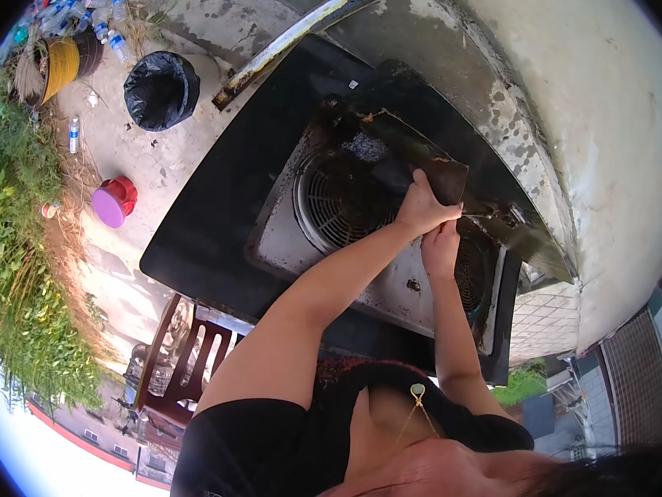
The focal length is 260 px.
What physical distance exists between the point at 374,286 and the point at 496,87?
2.319 ft

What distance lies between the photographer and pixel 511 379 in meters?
2.879

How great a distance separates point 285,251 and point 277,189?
3.96 inches

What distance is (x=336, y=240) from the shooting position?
1.433 feet

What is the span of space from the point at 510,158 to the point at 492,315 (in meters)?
0.541

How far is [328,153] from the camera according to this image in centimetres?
46.1

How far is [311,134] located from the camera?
445 mm

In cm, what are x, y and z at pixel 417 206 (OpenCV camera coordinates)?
(12.9, -6.3, 36.2)

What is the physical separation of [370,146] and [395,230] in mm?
189

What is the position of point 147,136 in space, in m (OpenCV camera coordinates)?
(-0.822, -0.507, 0.841)

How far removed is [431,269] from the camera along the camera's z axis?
382 mm

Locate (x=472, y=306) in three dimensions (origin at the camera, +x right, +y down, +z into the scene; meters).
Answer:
(0.369, 0.149, 0.580)

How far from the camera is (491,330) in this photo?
0.584 m

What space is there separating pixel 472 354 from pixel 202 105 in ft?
3.657

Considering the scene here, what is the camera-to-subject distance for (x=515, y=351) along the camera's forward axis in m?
1.949

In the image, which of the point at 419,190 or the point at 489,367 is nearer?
the point at 419,190

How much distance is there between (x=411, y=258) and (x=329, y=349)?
272mm

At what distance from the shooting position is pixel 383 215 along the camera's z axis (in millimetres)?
489

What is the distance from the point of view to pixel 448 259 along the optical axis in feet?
1.221
